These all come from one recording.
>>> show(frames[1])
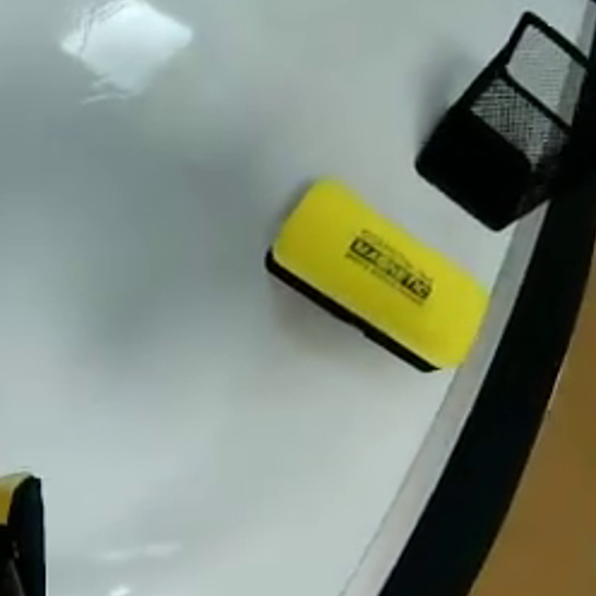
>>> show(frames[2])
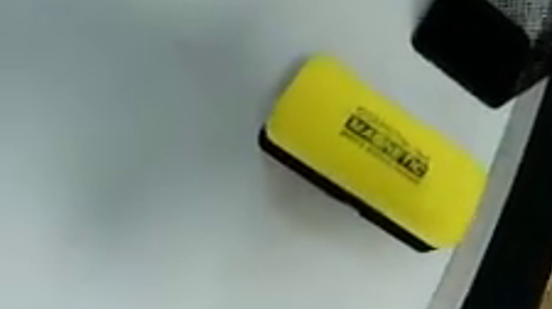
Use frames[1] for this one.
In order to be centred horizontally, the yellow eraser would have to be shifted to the left.
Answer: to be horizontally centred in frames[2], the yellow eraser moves left.
